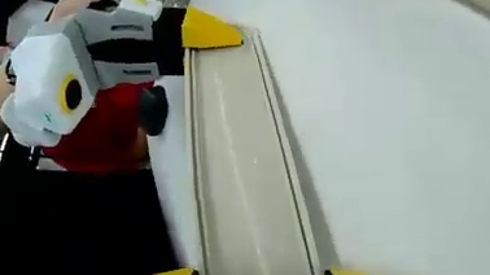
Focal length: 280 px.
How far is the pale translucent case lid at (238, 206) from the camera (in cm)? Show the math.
Physical size ≈ 5.2 cm
Edges: (196, 210), (303, 201)
Size in the image = sqrt((303 - 196)^2 + (210 - 201)^2) = 107 px
Distance from the camera = focal length * physical size / size in the image = 280 * 5.2 / 107 = 13.6 cm
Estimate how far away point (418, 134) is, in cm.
10.5
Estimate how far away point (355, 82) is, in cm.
13.4
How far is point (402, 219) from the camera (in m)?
0.106
